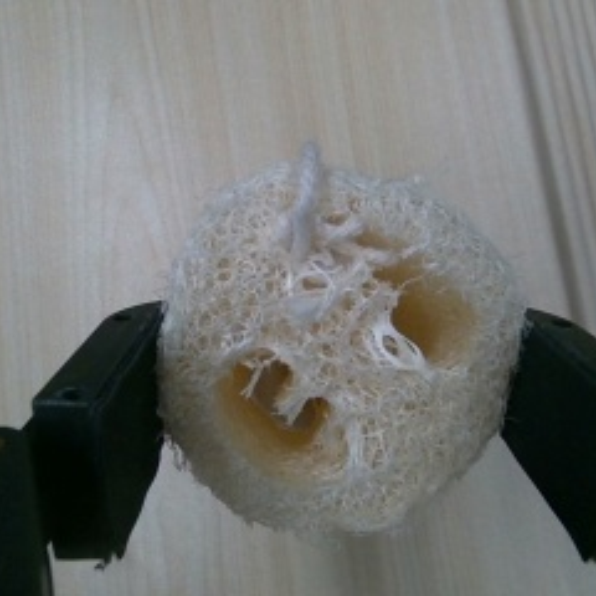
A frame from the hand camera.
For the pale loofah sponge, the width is 4.8 cm.
